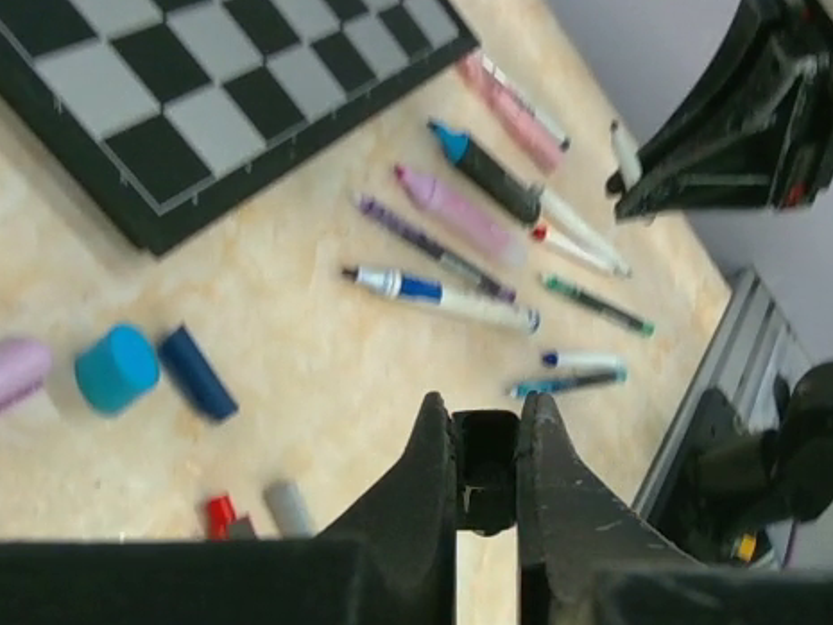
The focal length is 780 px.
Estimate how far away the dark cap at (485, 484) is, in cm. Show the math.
True span ≈ 2.3 cm
Opposite edges: (485, 410), (485, 536)
Span in the image = 536 − 410 = 126 px
Depth = focal length × true span ÷ span in the image = 780 × 2.3 ÷ 126 = 14.2 cm
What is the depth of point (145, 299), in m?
0.311
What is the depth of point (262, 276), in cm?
35.6
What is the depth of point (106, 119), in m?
0.306
